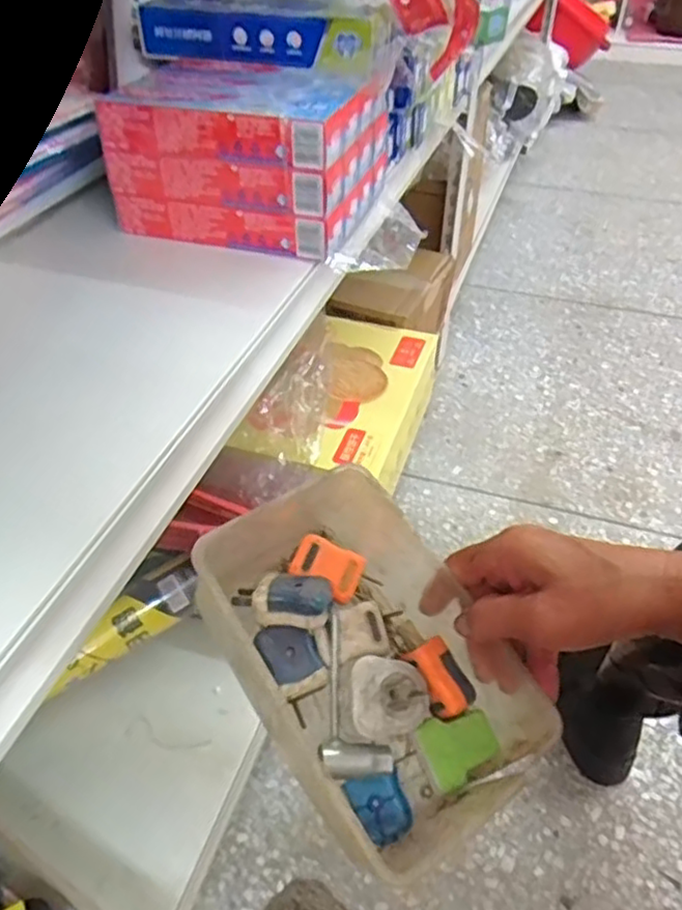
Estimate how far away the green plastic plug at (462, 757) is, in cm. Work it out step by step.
Edge pixels: (429, 718), (462, 788)
True size ≈ 4.5 cm
Size in pixels = √((462 − 429)² + (788 − 718)²) = 77 px
Focal length ≈ 680 px
Depth = focal length × true size ÷ size in pixels = 680 × 4.5 ÷ 77 = 39.7 cm
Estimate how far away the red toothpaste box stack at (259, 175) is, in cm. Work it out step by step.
Edge pixels: (100, 139), (386, 169)
True size ≈ 27.4 cm
Size in pixels = √((386 − 100)² + (169 − 139)²) = 288 px
Depth = focal length × true size ÷ size in pixels = 680 × 27.4 ÷ 288 = 64.7 cm
